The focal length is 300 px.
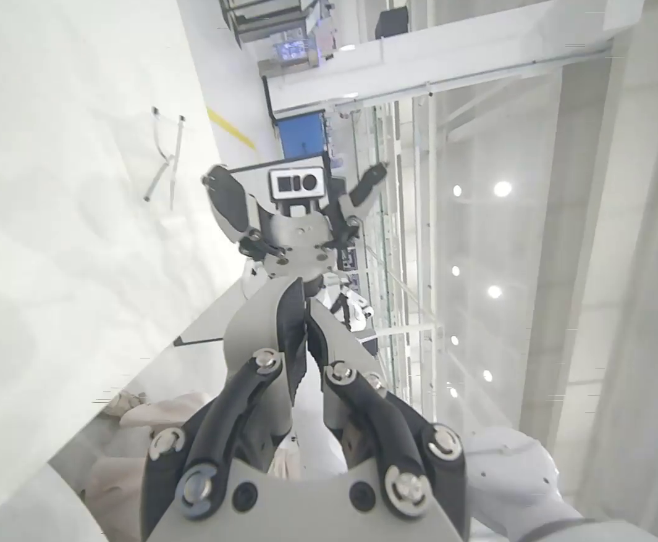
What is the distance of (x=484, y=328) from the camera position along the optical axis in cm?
438.6

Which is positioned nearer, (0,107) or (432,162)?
(0,107)

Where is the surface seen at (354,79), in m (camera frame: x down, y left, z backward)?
(-2.462, -0.311, -3.916)

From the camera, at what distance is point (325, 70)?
12.715 ft

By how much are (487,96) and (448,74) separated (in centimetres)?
67.8

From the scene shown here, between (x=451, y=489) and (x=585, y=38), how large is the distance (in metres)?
3.903

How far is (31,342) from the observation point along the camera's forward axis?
0.471 feet

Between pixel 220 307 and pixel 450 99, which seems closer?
pixel 220 307

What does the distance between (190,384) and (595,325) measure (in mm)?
3840

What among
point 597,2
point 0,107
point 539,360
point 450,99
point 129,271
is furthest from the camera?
point 450,99

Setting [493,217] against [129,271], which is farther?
[493,217]

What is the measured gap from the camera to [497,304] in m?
4.106

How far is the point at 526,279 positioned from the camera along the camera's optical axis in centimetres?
364.8

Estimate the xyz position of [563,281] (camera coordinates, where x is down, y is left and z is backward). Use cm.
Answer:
(12.9, -260.2, -332.5)

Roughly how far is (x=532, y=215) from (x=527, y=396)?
7.775 ft

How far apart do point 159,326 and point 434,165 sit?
17.094 feet

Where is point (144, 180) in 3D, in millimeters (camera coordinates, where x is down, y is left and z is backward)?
(-94, 194, -286)

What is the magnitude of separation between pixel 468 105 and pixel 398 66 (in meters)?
1.116

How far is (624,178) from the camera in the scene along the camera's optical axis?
107.93 inches

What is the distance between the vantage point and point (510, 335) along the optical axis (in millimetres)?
3954

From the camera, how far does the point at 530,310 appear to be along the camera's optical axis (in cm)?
364.9

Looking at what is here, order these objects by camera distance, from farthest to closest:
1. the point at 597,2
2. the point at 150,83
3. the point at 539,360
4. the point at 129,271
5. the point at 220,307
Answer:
the point at 539,360, the point at 597,2, the point at 220,307, the point at 150,83, the point at 129,271

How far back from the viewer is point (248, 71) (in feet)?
10.715
